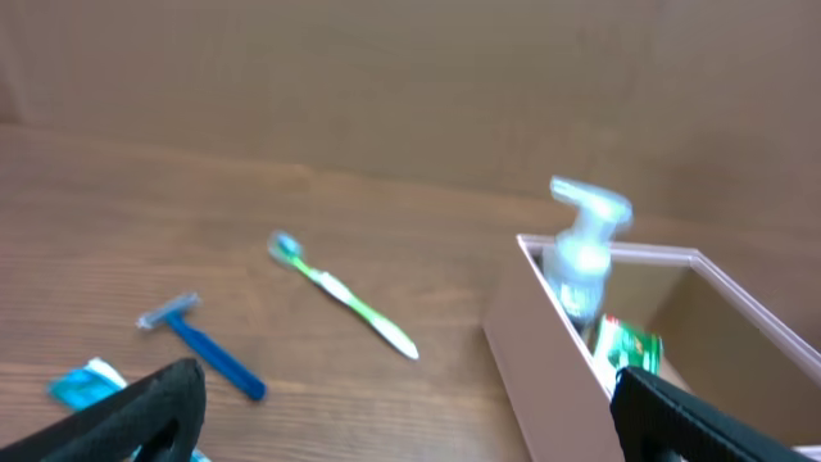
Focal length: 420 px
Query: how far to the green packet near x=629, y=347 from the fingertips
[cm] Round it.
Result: 34 cm
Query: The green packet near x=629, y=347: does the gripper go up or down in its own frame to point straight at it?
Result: down
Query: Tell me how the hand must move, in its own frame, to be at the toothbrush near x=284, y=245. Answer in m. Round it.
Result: 0.14 m left, 0.14 m down and 0.32 m forward
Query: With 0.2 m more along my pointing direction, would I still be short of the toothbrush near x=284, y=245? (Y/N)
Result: Y
